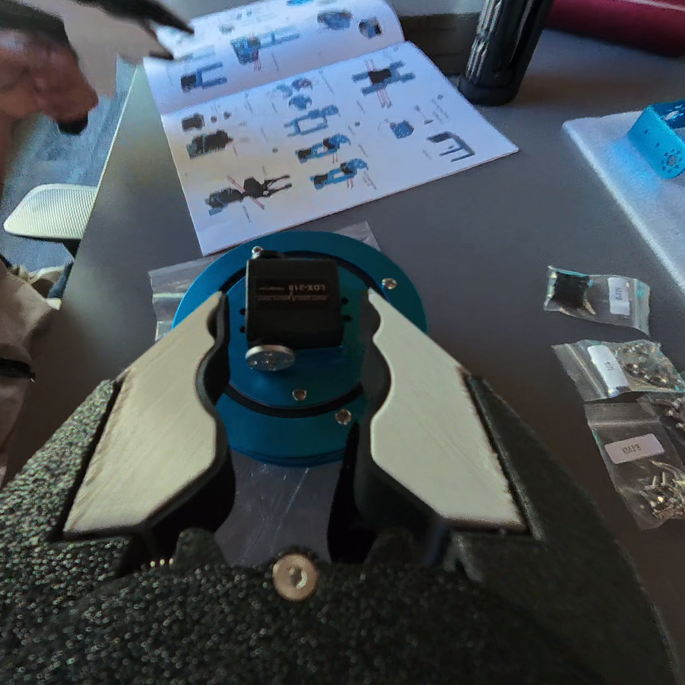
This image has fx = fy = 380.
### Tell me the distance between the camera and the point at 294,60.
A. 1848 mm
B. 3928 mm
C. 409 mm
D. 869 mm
C.

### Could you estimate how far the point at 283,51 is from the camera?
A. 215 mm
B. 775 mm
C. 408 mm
C.

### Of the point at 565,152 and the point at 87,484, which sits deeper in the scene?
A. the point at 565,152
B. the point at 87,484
A.

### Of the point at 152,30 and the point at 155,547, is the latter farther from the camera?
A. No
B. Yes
A.

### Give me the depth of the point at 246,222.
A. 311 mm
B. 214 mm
A.

